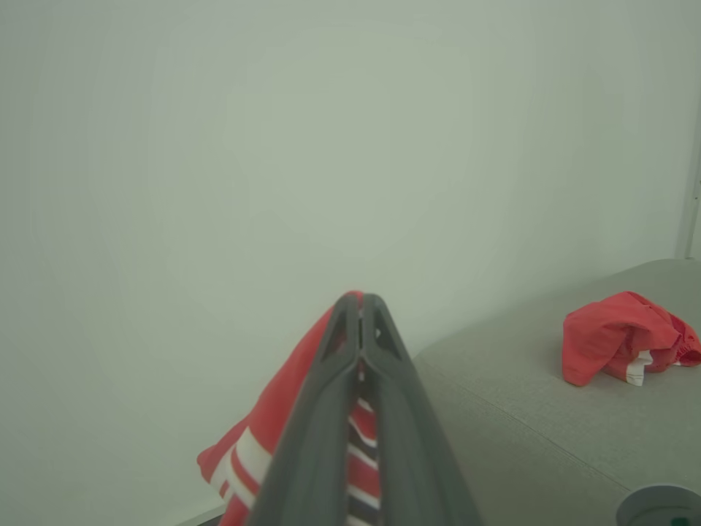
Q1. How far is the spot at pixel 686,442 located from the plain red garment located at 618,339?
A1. Around 13.9 cm.

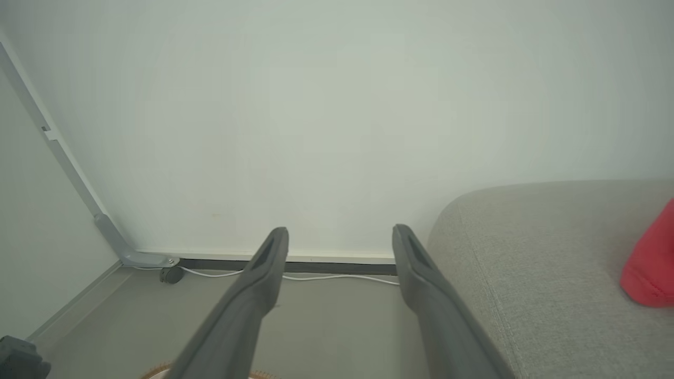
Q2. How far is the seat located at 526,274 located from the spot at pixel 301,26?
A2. Around 51.7 cm.

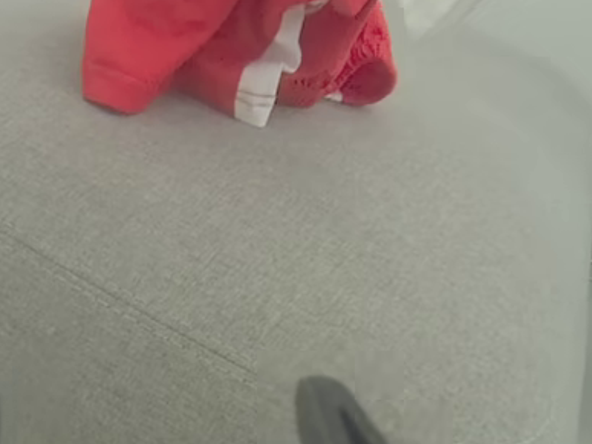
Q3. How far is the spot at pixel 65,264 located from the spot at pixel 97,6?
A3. Around 15.1 cm.

